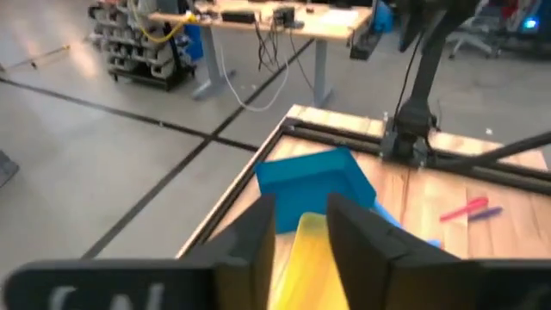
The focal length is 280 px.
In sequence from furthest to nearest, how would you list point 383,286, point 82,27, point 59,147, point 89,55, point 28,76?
point 82,27
point 89,55
point 28,76
point 59,147
point 383,286

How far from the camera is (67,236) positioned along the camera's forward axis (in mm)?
1695

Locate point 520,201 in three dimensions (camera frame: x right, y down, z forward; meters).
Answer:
(0.587, 0.107, 0.668)

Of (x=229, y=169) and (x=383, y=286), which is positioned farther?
(x=229, y=169)

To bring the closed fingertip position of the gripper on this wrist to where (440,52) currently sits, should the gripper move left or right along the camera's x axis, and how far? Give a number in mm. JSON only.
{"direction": "right", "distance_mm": 356}

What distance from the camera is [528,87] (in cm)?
288.3

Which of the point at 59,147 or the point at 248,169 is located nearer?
the point at 248,169

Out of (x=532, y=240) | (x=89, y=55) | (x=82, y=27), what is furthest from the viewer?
(x=82, y=27)

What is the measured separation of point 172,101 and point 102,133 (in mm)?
744

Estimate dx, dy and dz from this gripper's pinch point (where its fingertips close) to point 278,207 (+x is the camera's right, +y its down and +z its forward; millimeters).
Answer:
(-9, 104, 587)

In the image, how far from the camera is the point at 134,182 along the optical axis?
203.1 centimetres

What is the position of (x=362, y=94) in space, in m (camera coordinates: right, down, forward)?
(0.872, -0.650, 2.854)

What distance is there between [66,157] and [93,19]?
165.7 centimetres

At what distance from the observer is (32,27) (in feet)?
15.548

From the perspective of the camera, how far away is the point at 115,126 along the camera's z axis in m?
2.624

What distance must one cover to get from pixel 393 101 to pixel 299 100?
929 mm

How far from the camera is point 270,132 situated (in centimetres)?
244.6

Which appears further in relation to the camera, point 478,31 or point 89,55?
point 89,55

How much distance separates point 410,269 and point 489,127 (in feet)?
9.819

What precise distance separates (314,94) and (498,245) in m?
2.230

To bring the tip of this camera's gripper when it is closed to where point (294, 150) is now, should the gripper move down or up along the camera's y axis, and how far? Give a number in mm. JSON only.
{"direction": "up", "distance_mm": 42}

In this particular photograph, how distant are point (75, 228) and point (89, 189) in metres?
0.355

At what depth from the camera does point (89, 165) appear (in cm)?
219.9

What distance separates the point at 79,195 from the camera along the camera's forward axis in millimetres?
1955

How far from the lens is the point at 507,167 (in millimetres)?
731

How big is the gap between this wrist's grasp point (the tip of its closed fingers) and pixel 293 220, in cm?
56.5

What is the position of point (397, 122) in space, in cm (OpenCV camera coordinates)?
(31.2, -9.1, 72.7)
